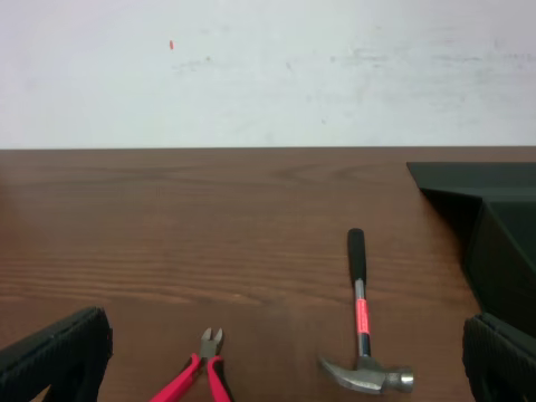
The lateral move that lines the hand up with the pliers is 6.7 cm to the left.
The forward offset of the pliers from the gripper's fingertips along the gripper's pointing direction is 10.7 cm.
The up/down offset of the pliers from the tool axis, in the gripper's own frame, is 14.7 cm down.
